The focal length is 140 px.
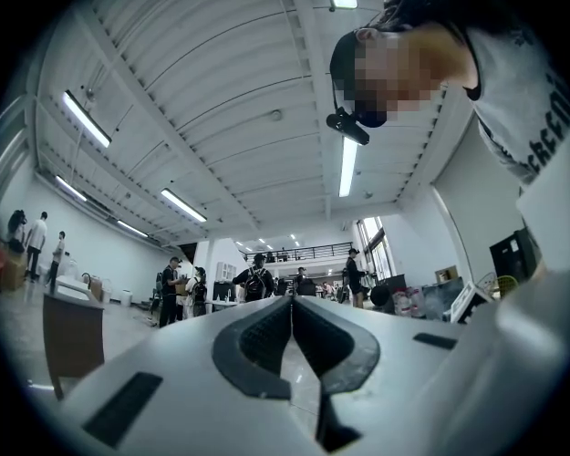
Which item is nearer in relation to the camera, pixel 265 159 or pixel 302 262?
pixel 265 159

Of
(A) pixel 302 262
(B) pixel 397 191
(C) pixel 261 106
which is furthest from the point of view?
(A) pixel 302 262

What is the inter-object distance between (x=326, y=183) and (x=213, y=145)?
192.7 cm

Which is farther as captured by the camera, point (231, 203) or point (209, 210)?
point (209, 210)

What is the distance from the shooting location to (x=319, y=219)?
3397 millimetres

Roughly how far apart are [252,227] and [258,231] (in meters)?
0.204

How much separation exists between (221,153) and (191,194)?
135.7 cm

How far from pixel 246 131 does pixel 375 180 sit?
247.3 centimetres

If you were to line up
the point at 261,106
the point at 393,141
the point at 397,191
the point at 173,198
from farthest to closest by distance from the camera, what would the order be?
the point at 397,191 → the point at 173,198 → the point at 393,141 → the point at 261,106

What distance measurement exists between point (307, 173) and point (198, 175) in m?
1.844

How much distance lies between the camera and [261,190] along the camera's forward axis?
8.568ft

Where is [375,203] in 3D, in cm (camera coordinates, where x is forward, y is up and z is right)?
(307.1, 61.7, 230.0)

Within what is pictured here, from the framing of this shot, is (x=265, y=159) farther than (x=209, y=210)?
No

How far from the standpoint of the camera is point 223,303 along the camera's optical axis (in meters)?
2.929

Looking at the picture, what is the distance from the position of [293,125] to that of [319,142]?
45.7 centimetres

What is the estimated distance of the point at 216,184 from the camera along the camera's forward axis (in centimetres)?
226.3

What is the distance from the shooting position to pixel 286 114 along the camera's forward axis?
137.6 cm

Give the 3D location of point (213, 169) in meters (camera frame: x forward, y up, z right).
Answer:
(2.073, 0.997, -1.212)

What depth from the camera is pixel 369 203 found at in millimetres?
3084

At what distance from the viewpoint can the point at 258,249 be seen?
5.687m

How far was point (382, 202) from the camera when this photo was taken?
299.7 cm

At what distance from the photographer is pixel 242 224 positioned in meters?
3.849

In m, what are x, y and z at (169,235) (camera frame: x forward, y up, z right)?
(4.200, -0.294, -4.279)
